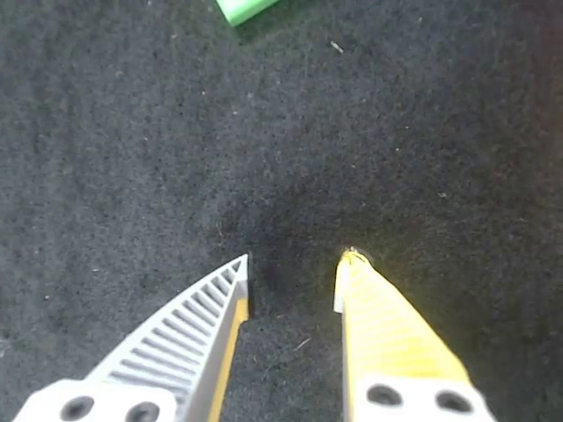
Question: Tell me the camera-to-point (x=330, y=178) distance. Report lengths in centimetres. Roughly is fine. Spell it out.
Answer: thirteen centimetres

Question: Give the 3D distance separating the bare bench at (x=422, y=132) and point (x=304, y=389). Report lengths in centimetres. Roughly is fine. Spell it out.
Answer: ten centimetres

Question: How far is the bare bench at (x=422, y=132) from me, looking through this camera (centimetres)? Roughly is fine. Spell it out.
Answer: thirteen centimetres

